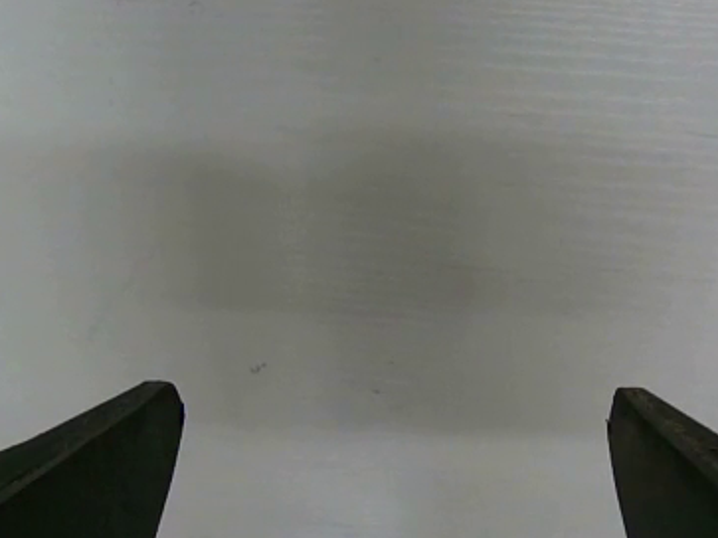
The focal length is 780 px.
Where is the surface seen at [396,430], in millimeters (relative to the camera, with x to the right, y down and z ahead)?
(13, 53, 253)

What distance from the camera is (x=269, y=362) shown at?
243 mm

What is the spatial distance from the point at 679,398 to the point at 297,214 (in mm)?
131

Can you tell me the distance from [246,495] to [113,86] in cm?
14.9

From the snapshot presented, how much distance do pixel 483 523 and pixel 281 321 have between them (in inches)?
4.31

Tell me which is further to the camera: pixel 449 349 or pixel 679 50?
pixel 449 349

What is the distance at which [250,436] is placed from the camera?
0.261 meters

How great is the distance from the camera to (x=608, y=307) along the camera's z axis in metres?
0.220

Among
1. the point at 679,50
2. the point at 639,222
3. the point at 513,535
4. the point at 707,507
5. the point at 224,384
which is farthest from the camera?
the point at 513,535

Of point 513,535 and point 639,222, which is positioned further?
point 513,535

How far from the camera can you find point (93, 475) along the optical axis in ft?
0.381

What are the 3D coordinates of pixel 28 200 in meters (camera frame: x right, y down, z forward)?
(-0.090, -0.018, 0.220)

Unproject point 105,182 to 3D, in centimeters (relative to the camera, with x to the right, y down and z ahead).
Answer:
(-6.7, -2.3, 21.5)

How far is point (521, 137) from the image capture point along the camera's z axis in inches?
7.72

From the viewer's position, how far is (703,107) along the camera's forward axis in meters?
0.187

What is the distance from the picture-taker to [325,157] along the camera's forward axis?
205 millimetres

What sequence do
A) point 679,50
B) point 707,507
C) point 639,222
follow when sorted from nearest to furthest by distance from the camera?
point 707,507, point 679,50, point 639,222

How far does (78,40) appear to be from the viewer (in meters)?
0.195

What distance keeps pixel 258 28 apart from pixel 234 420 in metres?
0.128

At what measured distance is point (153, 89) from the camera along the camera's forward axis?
200 mm

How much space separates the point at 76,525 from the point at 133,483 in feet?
0.068

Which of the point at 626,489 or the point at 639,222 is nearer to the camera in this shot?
the point at 626,489

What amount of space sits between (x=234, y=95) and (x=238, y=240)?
41mm
